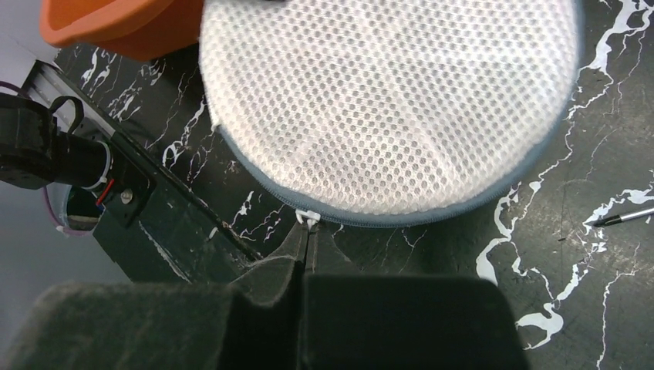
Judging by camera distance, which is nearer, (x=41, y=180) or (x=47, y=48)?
(x=41, y=180)

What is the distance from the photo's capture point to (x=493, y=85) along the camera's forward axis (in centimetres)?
13.5

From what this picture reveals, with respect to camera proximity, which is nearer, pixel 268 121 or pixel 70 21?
pixel 268 121

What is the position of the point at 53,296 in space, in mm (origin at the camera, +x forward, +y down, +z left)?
(32, 11, 27)

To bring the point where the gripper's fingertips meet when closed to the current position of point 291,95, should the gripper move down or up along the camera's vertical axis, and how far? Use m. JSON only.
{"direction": "up", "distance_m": 0.058}

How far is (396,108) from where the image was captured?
14.2 centimetres

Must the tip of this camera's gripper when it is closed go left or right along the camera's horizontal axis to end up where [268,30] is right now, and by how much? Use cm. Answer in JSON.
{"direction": "left", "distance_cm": 1.8}

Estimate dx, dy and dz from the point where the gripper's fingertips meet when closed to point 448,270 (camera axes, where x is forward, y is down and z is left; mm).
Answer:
(100, 44, -98)

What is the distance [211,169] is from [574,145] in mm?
329

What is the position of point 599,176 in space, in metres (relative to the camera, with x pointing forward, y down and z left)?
(0.220, -0.008, -0.181)

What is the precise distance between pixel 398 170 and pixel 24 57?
71.3 centimetres

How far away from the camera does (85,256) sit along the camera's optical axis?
1.418ft

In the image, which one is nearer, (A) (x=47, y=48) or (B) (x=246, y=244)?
(B) (x=246, y=244)

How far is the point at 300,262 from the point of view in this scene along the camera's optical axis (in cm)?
9.3

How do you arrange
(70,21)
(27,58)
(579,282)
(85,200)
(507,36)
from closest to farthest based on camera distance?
(507,36), (579,282), (70,21), (85,200), (27,58)

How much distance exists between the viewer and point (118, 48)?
0.387 m

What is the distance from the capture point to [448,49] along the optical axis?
140mm

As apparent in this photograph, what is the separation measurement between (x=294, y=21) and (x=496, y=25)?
85 mm

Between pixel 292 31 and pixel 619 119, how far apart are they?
225 mm

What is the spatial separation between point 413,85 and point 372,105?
1.9 cm

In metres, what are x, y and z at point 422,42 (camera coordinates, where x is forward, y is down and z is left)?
(0.142, -0.062, -0.040)

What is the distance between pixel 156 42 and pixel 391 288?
1.446 feet

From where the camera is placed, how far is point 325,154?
14.4 cm

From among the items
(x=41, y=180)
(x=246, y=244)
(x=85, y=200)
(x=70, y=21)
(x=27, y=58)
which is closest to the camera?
(x=246, y=244)

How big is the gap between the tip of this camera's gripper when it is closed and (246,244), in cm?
19.8

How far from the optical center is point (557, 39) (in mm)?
129

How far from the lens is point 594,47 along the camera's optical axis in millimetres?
236
